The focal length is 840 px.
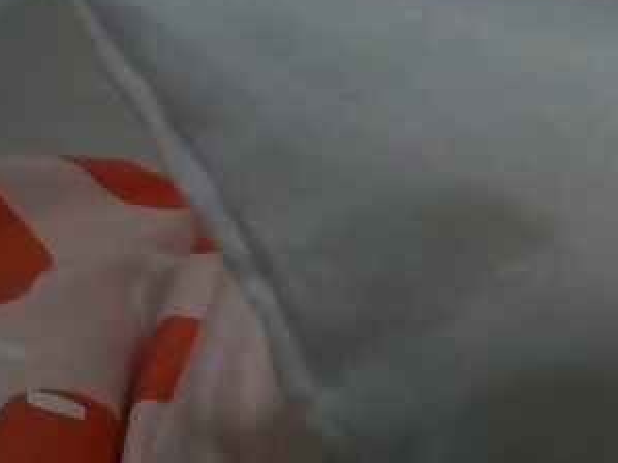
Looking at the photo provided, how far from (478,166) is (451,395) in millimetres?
17

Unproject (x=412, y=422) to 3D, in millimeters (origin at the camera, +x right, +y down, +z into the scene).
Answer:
(8, 15, 62)

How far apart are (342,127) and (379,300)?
1.3 cm

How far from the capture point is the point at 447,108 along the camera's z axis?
2.43 inches

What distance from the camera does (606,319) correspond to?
5.8cm

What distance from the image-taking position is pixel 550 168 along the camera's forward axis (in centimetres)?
6.0

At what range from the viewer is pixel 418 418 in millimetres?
62

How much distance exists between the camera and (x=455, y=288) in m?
0.06

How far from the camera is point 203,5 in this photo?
0.06 meters

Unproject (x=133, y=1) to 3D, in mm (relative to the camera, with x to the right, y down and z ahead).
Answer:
(-12, -16, 65)

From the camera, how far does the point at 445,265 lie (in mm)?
61

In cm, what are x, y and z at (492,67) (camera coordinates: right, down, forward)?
(1.4, -1.2, 6.3)

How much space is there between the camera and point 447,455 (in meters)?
0.06

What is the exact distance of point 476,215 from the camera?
60mm
